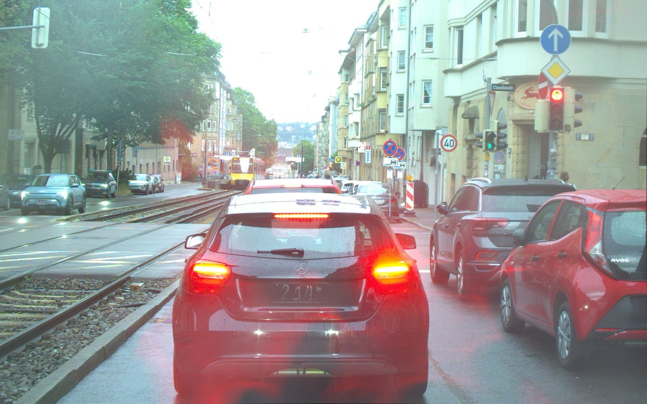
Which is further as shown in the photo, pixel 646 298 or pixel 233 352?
pixel 646 298

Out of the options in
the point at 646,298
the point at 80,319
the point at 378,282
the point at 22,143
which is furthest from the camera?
the point at 22,143

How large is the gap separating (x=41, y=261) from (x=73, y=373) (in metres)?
10.9

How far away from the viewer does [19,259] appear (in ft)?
63.5

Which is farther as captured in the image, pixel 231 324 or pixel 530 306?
pixel 530 306

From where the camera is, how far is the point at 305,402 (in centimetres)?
756

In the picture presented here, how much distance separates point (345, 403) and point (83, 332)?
15.3 ft

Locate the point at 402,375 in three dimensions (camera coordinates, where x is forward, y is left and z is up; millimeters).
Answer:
(7533, -531, -1153)

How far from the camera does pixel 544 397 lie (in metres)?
8.33

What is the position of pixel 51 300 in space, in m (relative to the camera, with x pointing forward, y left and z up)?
(15.30, 3.58, -1.34)

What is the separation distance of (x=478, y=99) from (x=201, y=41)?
32.8m

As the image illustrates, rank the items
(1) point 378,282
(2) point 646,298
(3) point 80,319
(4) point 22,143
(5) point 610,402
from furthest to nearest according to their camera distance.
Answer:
(4) point 22,143
(3) point 80,319
(2) point 646,298
(5) point 610,402
(1) point 378,282

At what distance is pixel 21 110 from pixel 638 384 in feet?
204

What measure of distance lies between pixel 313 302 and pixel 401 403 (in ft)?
3.09

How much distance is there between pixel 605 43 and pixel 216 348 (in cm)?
2818

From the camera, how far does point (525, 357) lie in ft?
33.2

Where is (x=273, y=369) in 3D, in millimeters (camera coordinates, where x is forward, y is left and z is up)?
(7556, 313, -1117)

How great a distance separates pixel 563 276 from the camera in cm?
969

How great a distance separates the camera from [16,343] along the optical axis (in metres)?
11.3

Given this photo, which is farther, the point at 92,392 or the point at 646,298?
the point at 646,298

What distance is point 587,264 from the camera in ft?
30.1

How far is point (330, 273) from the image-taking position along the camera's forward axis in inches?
299

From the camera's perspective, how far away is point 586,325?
8992 mm
